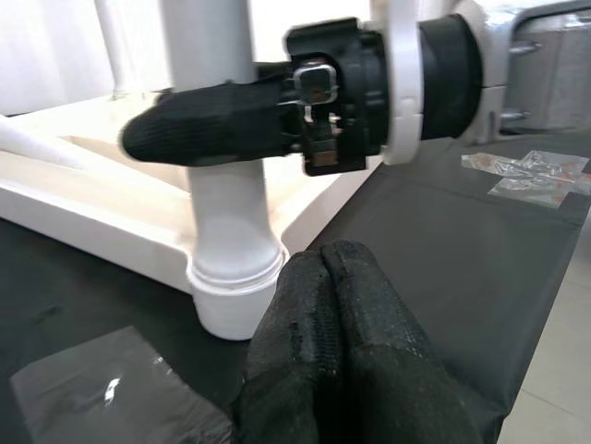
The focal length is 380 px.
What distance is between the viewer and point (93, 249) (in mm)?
276

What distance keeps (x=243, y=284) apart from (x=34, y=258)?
18.8 centimetres

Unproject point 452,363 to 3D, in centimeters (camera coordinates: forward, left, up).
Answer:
(19.7, -8.4, -7.5)

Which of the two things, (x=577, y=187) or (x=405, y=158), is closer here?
(x=405, y=158)

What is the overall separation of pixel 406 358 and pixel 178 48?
14.4 centimetres

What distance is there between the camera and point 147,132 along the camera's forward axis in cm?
14.6

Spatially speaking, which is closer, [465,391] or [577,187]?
[465,391]

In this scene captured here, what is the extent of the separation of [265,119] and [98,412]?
154mm

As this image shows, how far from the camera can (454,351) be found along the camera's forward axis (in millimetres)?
204

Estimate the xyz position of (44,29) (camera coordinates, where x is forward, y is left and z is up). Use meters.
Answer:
(0.679, 0.458, 0.351)

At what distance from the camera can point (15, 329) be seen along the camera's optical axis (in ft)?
0.717

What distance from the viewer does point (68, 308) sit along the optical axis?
0.233m

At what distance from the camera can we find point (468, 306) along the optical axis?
0.234m

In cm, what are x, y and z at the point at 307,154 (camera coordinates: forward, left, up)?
(14.5, -0.5, 2.6)

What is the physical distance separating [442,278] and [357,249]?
0.196 m

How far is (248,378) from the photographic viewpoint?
2.48 inches

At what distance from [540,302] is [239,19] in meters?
0.239

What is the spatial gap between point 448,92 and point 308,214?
5.85 inches

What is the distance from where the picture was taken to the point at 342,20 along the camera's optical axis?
133 mm

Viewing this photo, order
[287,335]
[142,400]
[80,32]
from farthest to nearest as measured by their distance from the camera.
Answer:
[80,32] → [142,400] → [287,335]

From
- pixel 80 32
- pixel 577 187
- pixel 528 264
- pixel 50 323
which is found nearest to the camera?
pixel 50 323

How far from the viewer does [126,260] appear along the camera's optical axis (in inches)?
10.27
